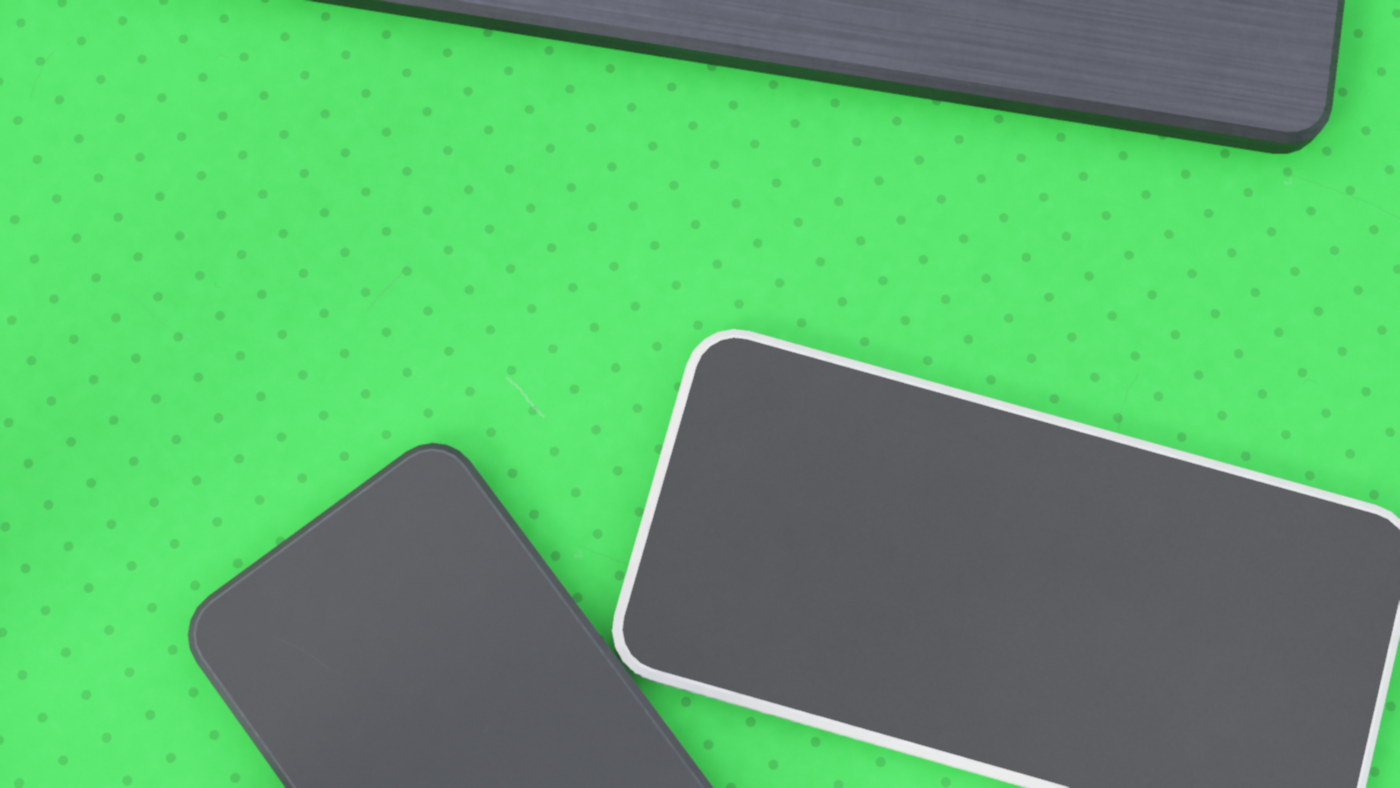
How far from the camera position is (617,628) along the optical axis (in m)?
0.47

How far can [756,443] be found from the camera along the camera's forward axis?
0.48m

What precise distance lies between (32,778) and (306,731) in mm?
58

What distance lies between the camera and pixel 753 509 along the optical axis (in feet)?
1.55

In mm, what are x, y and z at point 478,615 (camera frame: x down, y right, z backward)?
(45, -45, -469)

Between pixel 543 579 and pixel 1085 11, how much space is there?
0.17 meters

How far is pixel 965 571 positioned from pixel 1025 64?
0.11 meters

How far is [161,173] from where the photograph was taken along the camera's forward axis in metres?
0.49

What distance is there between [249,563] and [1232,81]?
23.0 cm

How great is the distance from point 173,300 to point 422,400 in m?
0.06

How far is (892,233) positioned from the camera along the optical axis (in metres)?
0.49

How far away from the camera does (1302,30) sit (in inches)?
19.27

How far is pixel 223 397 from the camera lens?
48.6 centimetres

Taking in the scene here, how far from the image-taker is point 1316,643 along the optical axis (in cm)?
46.9

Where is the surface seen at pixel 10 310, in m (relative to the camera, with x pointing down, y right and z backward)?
(-0.018, -0.146, -0.489)

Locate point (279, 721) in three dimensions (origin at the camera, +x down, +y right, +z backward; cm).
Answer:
(6.6, -8.5, -46.5)

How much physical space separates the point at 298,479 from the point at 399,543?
0.03 meters

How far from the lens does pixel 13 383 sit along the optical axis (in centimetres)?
48.6
